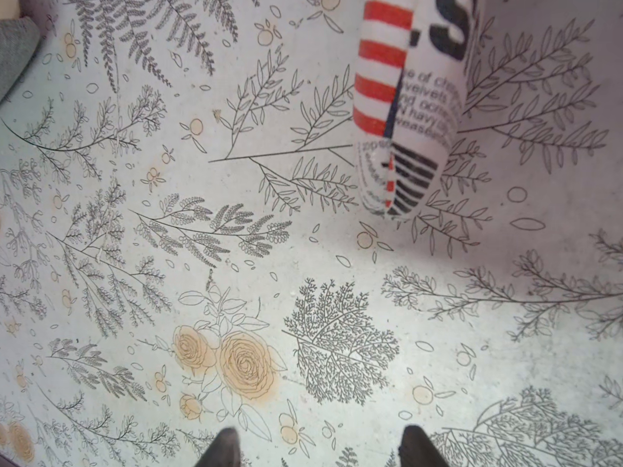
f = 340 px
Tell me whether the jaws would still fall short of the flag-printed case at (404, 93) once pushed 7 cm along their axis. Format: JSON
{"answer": false}
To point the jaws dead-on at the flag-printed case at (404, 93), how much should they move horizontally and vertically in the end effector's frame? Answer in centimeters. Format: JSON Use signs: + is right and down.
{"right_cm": 2.3, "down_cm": -8.5}
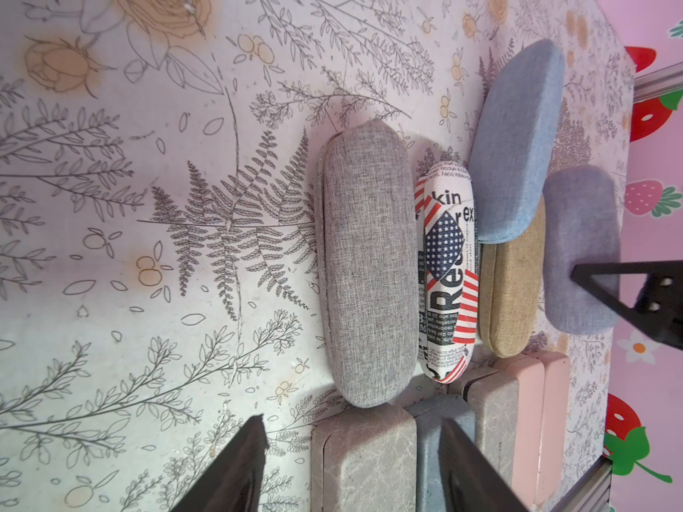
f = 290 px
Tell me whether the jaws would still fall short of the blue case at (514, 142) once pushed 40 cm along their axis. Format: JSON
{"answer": false}
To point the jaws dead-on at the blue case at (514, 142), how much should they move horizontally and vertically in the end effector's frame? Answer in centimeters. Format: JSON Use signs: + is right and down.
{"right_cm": 12.1, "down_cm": -6.7}
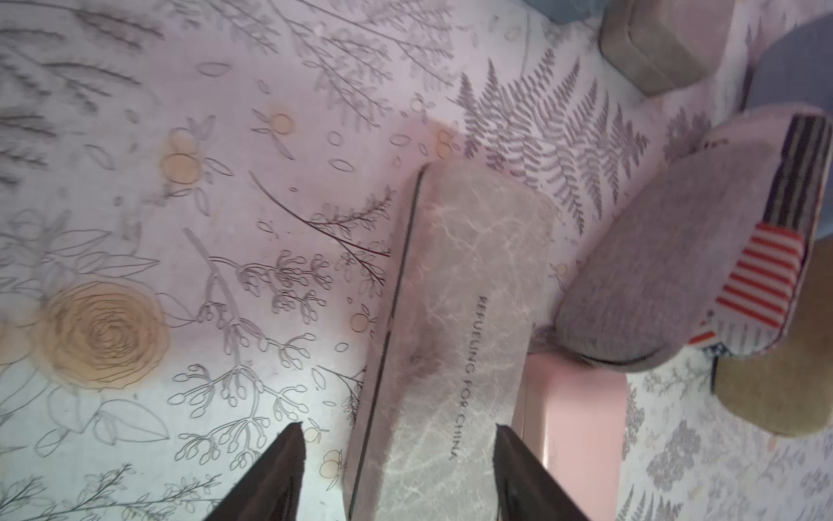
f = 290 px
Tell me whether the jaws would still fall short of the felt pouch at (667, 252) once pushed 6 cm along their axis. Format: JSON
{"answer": true}
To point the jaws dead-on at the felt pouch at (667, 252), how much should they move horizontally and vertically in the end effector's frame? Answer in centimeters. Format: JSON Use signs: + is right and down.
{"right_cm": 14.0, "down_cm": -2.5}
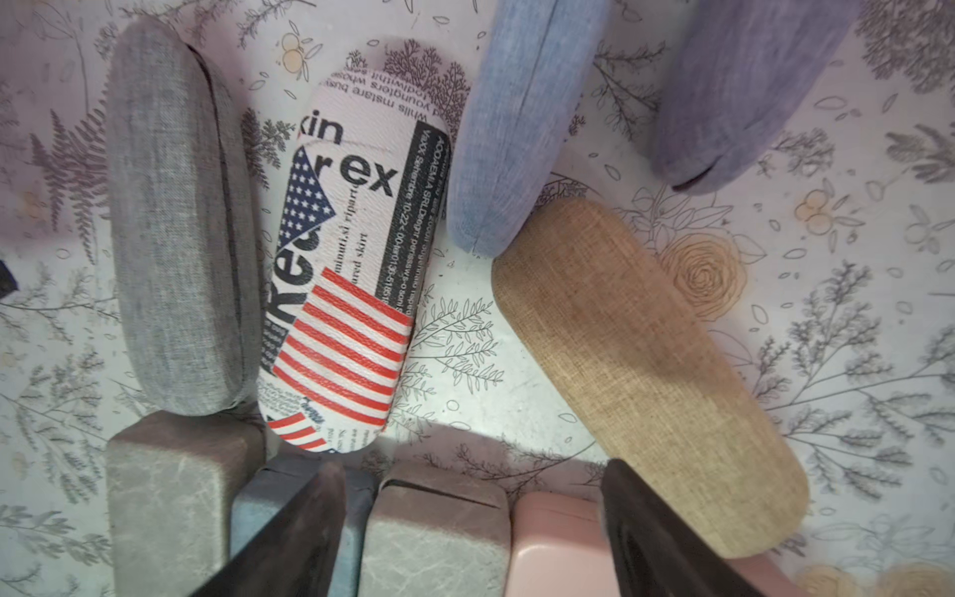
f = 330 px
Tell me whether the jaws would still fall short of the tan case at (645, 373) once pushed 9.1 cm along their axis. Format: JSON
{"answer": false}
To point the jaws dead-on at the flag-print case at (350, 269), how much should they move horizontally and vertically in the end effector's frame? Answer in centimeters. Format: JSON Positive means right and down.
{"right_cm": -5.2, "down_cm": -3.4}
